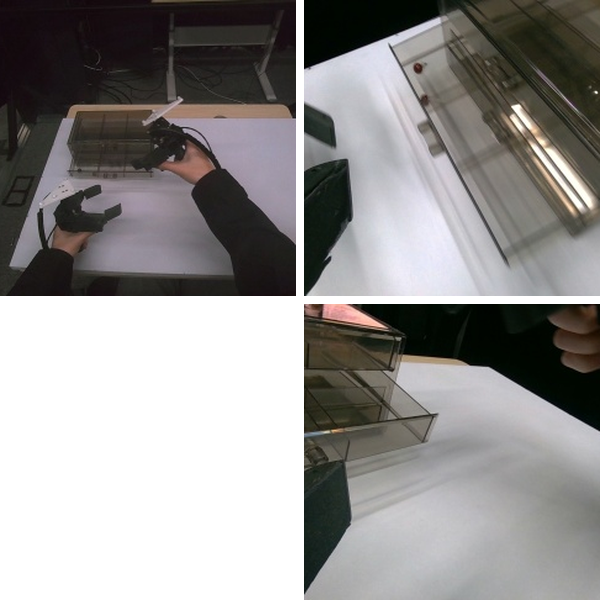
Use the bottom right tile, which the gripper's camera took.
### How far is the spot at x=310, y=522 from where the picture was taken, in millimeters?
66 millimeters.

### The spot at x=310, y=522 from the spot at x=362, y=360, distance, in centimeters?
18.9 centimeters.

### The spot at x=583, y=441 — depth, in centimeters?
49.0 centimeters.

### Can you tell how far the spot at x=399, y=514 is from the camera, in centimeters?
21.2 centimeters.

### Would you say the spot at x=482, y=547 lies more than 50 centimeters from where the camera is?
Nope.

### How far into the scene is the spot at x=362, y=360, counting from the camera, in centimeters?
22.5 centimeters.

